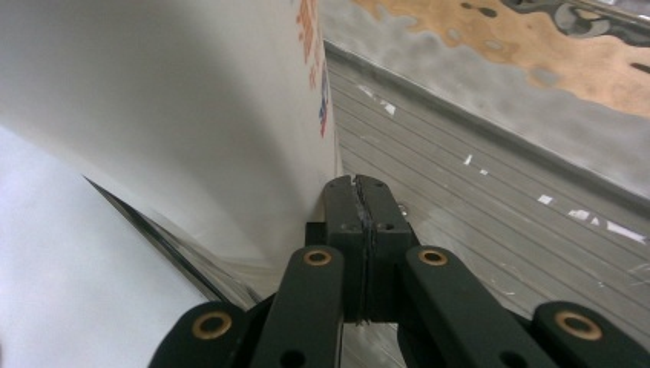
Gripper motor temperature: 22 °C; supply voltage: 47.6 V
Question: depth of the ribbed bin floor located at [477, 201]
(Unit: cm) Digits only.
Answer: 16.5

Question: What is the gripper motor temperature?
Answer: 22 °C

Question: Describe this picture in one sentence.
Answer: A black gripper with brass-coloured rings at its joints points down at a grey grooved surface scattered with small bright patches, with large white surfaces on the left and a shiny, wavy surface at the upper right.

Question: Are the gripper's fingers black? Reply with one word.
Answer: Yes

Question: quick check: the point at [380, 109] or the point at [503, 210] closer to cam?
Answer: point at [503, 210]

Question: So how far is the point at [380, 109] from the ribbed bin floor located at [477, 201]? (Unit: cm) Digits only.
Answer: 7.5

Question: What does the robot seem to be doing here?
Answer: Possibly picking items from a bin

Question: In terms of distance to the camera, which is greater: the point at [152, 341] or the point at [523, 138]?
Answer: point at [523, 138]

